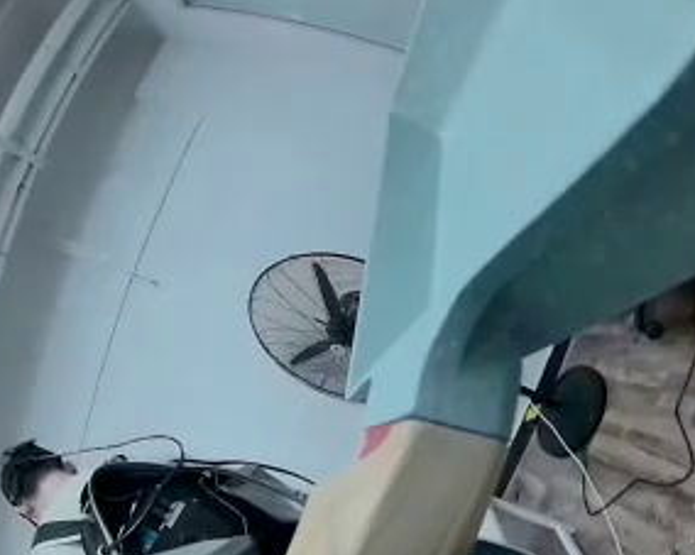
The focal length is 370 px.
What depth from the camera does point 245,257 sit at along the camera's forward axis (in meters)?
1.601

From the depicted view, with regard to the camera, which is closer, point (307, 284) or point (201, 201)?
point (307, 284)

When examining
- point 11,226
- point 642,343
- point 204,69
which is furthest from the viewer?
point 204,69

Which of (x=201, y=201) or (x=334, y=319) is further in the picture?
(x=201, y=201)

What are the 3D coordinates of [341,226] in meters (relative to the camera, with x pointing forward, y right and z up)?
(1.618, -0.026, 0.223)

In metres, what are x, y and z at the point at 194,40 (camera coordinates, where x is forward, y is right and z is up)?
(1.743, -0.764, 1.257)

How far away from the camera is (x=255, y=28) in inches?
63.05

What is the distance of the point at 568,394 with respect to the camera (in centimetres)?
139.0

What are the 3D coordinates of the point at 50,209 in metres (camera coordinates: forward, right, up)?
(1.641, -1.532, 0.421)

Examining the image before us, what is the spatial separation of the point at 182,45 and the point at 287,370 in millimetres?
1742

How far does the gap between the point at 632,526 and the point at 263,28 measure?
236.9 centimetres

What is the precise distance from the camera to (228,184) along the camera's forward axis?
1643mm

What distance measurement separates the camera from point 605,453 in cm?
105.9

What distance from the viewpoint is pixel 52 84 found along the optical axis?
1398mm

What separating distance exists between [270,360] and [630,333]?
4.874ft

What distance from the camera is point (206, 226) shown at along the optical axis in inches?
63.81

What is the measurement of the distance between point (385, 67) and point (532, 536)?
1954 millimetres

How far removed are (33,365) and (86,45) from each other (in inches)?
63.56

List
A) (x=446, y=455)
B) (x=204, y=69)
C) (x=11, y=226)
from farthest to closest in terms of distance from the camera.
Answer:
(x=204, y=69) → (x=11, y=226) → (x=446, y=455)

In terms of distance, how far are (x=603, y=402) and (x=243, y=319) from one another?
150.6 cm

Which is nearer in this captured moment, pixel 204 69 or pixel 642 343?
pixel 642 343

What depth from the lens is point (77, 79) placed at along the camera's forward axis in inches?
57.44

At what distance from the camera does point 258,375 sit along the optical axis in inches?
60.71
